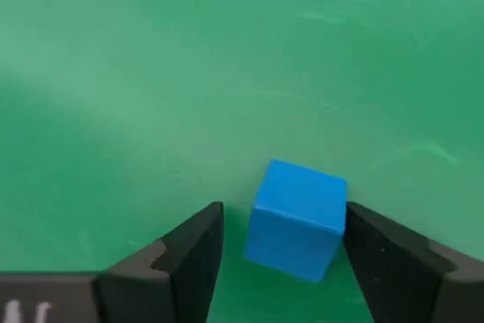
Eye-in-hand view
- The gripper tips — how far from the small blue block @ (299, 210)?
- About 1.9 centimeters straight-line.
